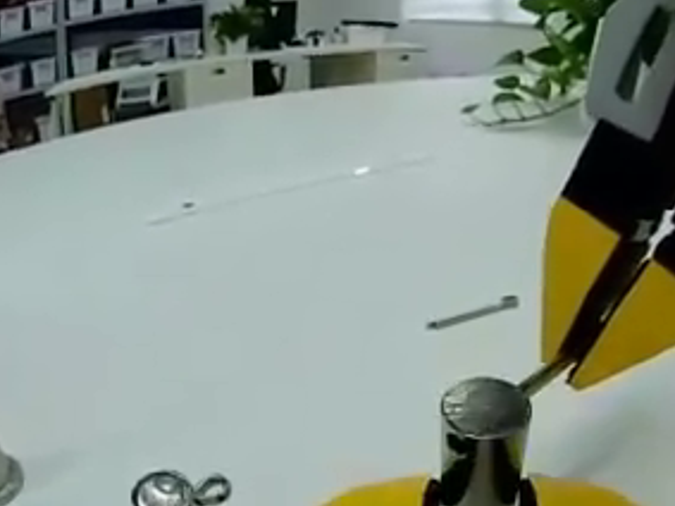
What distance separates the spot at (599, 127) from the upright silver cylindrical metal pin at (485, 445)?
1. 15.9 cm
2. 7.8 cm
2
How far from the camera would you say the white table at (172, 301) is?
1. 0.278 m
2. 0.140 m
1
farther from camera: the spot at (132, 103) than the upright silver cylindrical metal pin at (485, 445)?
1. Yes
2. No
1
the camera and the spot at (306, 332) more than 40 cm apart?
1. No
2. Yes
1
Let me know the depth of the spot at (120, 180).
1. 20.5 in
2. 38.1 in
1
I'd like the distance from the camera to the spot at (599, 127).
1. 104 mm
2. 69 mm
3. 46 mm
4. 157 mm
1
